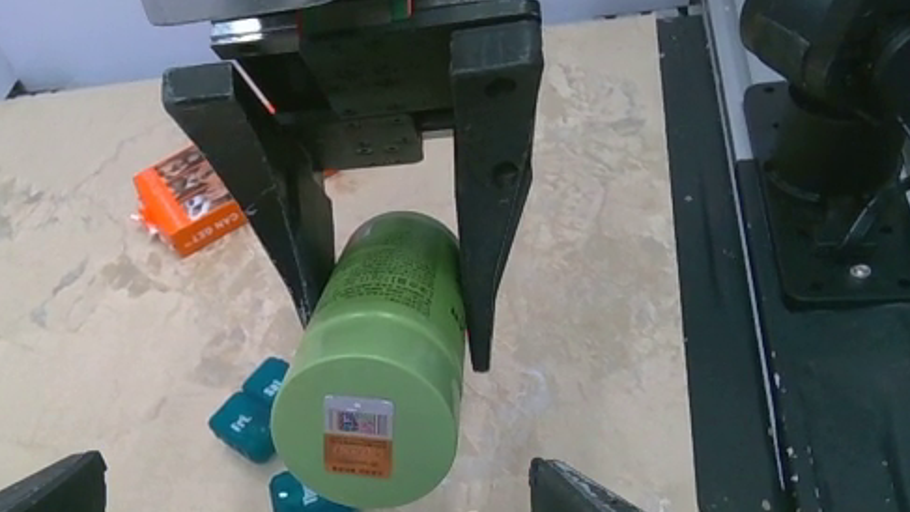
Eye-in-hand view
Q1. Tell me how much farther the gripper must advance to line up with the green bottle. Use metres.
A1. 0.034

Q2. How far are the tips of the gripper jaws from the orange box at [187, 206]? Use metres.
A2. 0.444

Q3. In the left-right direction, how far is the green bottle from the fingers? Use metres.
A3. 0.011 to the right

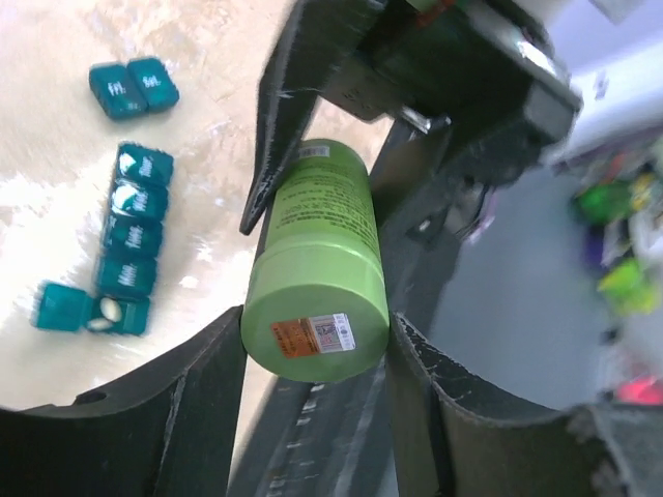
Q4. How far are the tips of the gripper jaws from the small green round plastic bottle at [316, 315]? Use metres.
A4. 0.027

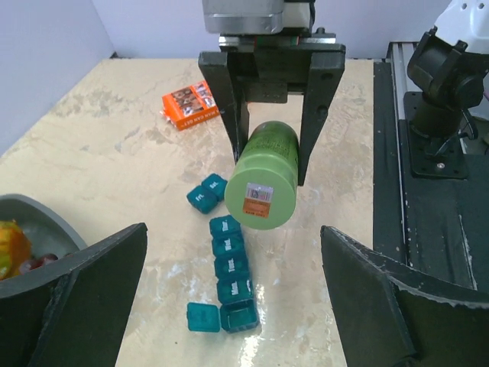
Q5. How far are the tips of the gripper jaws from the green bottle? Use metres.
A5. 0.059

